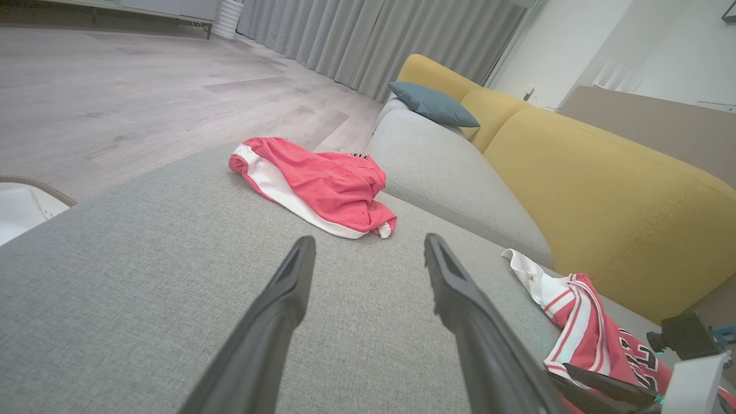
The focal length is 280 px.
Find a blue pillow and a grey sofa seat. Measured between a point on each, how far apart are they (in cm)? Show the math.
Blue pillow: at (430, 102), depth ≈ 163.7 cm
Grey sofa seat: at (443, 179), depth ≈ 74.3 cm
Gap in the image plane ≈ 60.2 cm
Depth gap = 163.7 - 74.3 = 89.4 cm
Straight-line distance = √(gap in the image plane² + depth gap²) = √(60.2² + 89.4²) = 107.8 cm
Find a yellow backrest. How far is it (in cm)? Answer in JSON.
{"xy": [632, 211], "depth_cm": 62.9}
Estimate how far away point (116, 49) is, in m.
1.45
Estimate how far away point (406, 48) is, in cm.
326.2
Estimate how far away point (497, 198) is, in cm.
83.0
